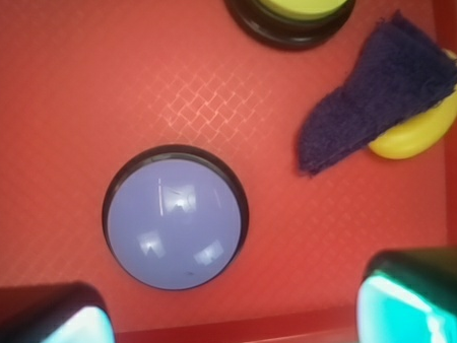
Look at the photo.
Operator: Please work out how wide the purple button located at 174,224 is.
Robot: 8.0 cm
Operator: What is the true 3D distance from the purple button located at 174,224 to the tray located at 35,87?
Robot: 12.0 cm
